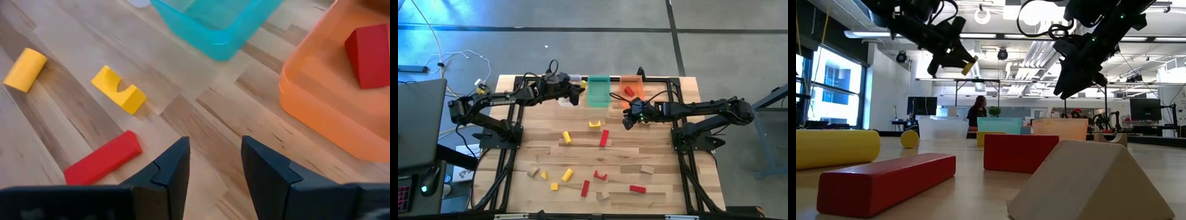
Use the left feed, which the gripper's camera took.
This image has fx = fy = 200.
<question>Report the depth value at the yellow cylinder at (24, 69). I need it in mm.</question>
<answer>284mm.</answer>
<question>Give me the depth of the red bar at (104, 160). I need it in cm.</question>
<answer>22.6cm.</answer>
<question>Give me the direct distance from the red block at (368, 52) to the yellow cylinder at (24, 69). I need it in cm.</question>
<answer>44.2cm.</answer>
